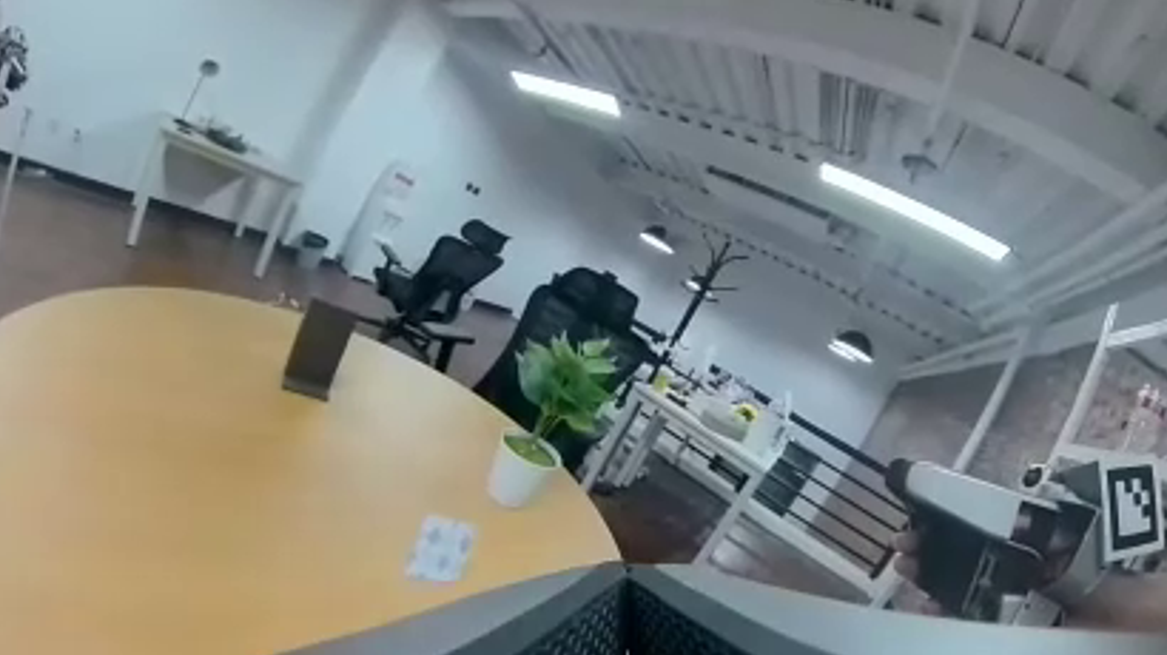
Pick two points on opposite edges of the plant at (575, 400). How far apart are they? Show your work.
Actual size: about 12.7 cm
Endpoints: (529, 399), (609, 402)
Size in the image = sqrt((609 - 529)^2 + (402 - 399)^2) = 80 px
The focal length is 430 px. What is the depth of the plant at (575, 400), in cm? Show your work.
Distance = focal length * actual size / size in the image = 430 * 12.7 / 80 = 68.3 cm
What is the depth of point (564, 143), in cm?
565.5
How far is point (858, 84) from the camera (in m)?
2.330
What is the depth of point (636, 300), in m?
1.629
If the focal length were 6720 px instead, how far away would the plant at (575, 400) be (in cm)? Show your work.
Distance = focal length * actual size / size in the image = 6720 * 12.7 / 80 = 1066.8 cm
